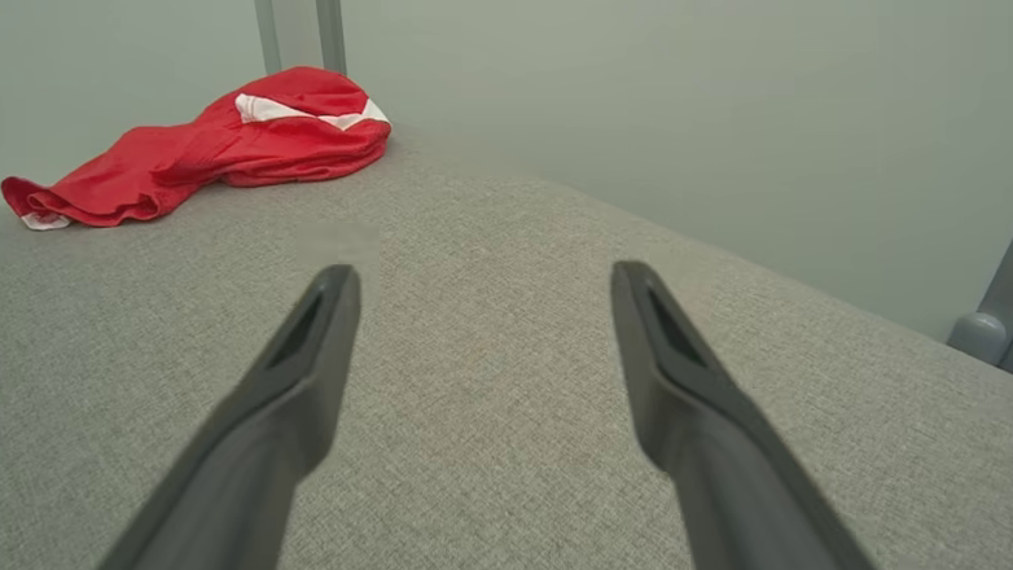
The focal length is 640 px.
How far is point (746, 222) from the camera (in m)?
0.629
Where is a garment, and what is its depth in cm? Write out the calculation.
Pixel: (298, 127)
Edges: (3, 193), (377, 108)
Size in the image = √((377 - 3)² + (193 - 108)²) = 384 px
Actual size ≈ 25.9 cm
Depth = focal length · actual size / size in the image = 640 · 25.9 / 384 = 43.2 cm
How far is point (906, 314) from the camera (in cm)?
55.9
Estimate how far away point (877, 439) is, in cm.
25.4
